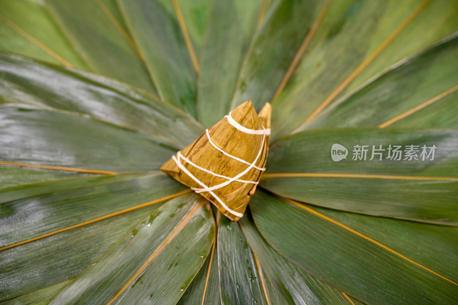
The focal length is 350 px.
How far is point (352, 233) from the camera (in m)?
0.260
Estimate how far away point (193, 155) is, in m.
0.249
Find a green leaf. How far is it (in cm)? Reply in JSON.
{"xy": [153, 260], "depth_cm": 24.4}
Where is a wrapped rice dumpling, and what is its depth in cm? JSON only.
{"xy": [226, 159], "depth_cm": 24.0}
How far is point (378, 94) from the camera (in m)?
0.287
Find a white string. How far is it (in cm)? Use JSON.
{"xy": [229, 179], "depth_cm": 24.6}
